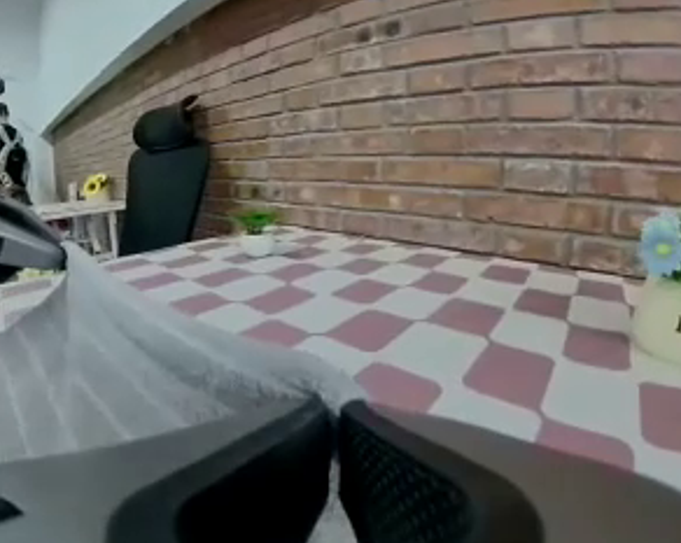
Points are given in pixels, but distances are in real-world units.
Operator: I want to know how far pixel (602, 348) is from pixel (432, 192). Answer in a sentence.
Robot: The distance is about 43.1 centimeters.
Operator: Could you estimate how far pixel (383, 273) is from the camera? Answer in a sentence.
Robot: The camera is 54.1 centimeters from pixel (383, 273).
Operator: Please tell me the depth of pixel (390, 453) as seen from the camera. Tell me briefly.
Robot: Roughly 8.5 centimeters.
